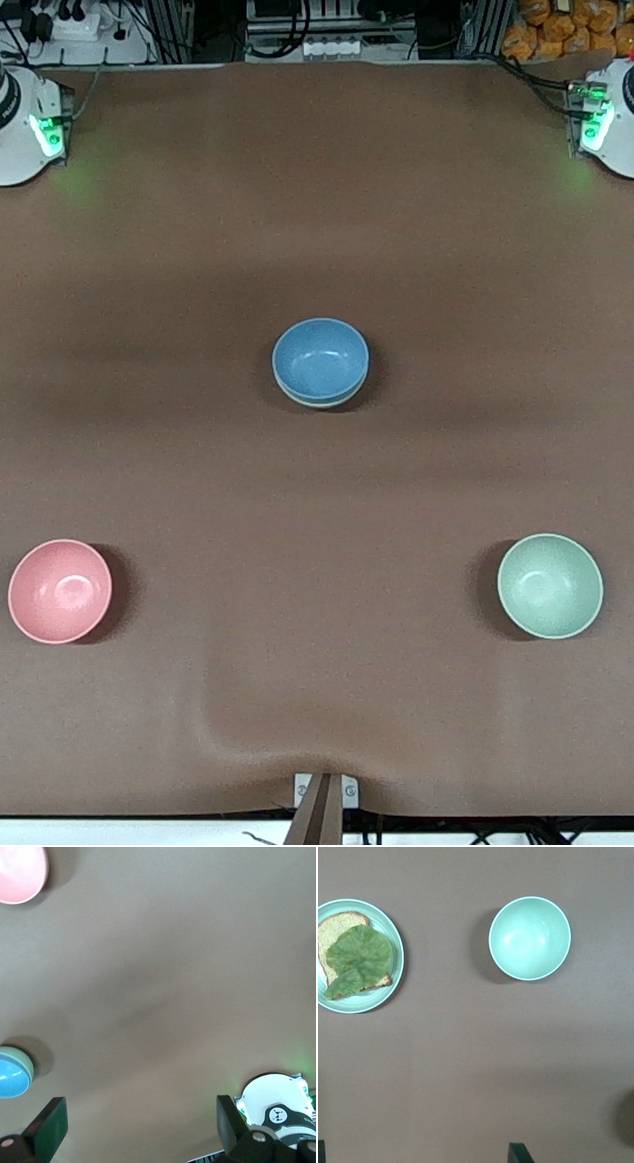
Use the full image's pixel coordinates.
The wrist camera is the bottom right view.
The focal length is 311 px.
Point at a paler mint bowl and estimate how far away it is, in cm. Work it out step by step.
Location: (531, 937)
Endpoints: (488, 939), (571, 939)
Size in pixels = 571 - 488 = 83 px
True size ≈ 13.6 cm
Depth = focal length * true size / size in pixels = 311 * 13.6 / 83 = 51.0 cm
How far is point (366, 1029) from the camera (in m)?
0.591
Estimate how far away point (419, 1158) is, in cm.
62.7
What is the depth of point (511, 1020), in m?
0.583
